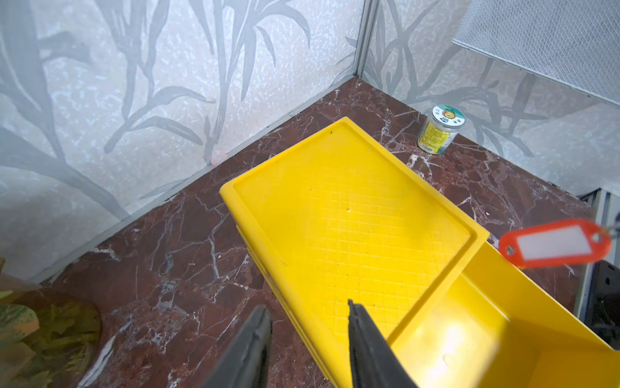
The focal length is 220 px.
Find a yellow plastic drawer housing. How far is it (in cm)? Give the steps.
Pixel: (349, 229)
Edge pixels: (306, 139), (418, 324)
Span in pixels = sqrt((418 - 306)^2 + (324 - 139)^2) = 216 px
Actual span: about 20.4 cm
Depth = focal length * actual span / span in pixels = 220 * 20.4 / 216 = 20.8 cm
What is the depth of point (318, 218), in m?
0.21
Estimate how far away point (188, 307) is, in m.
0.37
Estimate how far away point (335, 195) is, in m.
0.23
